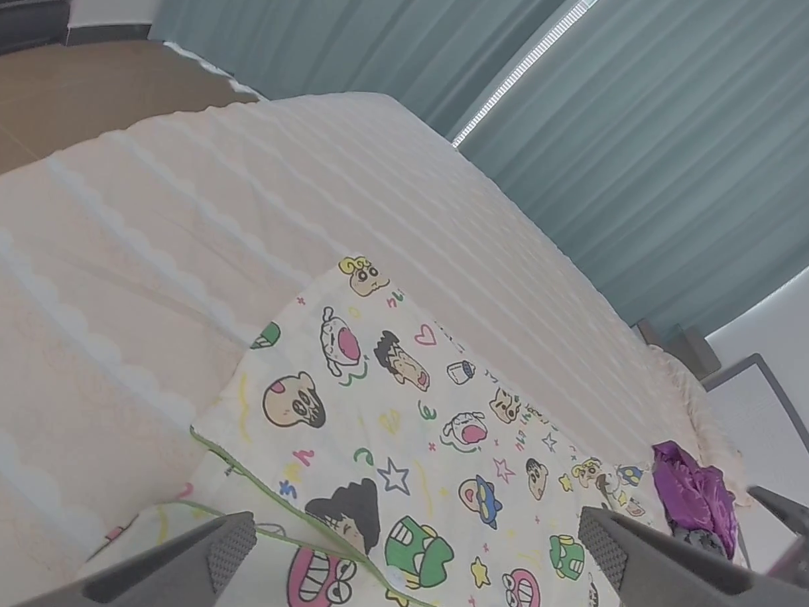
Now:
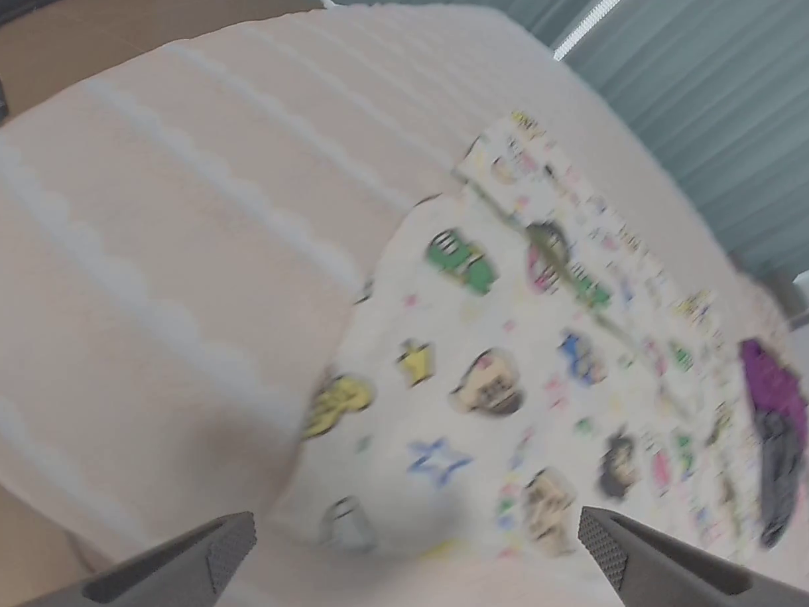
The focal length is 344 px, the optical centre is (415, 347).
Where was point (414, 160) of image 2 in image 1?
[118, 437]
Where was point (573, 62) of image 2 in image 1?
[472, 147]
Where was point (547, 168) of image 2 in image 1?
[382, 343]
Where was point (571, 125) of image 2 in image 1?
[447, 240]
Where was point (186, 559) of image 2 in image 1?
on the gripper
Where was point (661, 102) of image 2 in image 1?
[561, 183]
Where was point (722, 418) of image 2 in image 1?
hidden
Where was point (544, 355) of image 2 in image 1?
out of view
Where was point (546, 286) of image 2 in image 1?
out of view
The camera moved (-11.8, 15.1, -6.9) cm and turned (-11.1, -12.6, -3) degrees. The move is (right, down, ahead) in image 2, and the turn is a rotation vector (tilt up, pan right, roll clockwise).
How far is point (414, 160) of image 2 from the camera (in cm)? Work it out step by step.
Match in image 1: (118, 437)
Lens distortion: too large to triangulate
Estimated depth ≈ 24.3 cm
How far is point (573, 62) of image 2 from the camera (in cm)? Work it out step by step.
Match in image 1: (472, 147)
Lens distortion: too large to triangulate
Estimated depth ≈ 108.1 cm
